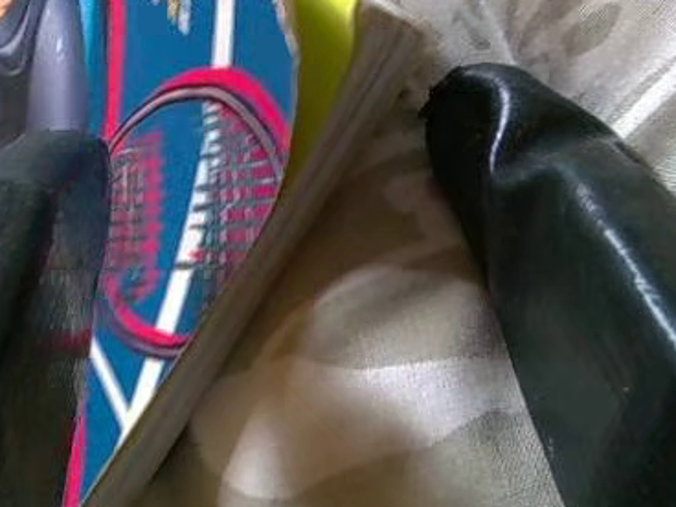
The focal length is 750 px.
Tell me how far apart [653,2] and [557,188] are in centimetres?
2.5

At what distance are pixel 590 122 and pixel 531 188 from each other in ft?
0.034

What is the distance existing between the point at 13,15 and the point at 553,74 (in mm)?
106

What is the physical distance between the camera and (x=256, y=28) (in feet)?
0.300

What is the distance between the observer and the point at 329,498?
95mm

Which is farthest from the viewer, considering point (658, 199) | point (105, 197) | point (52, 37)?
point (52, 37)

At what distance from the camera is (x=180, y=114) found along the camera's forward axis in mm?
101

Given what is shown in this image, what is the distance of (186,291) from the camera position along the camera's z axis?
0.104 meters

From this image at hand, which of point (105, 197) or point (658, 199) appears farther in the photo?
point (105, 197)

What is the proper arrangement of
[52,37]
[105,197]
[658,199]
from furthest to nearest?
[52,37]
[105,197]
[658,199]

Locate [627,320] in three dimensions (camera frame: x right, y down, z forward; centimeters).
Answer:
(2.5, 0.6, 6.7)

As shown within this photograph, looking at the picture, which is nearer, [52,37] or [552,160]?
[552,160]

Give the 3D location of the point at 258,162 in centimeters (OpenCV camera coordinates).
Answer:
(-1.0, -1.2, 9.2)

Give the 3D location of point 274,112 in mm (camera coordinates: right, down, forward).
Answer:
(-8, -17, 90)

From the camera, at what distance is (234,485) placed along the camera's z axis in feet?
0.336

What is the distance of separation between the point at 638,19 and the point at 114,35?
7.7 cm

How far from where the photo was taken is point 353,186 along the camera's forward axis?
104mm

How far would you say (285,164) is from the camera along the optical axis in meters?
0.091

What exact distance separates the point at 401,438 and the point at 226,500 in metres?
0.028

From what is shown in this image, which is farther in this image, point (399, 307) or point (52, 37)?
point (52, 37)

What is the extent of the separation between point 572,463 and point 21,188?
0.200 ft

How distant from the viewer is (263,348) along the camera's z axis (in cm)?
10.4

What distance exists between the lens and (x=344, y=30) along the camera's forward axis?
0.286 ft
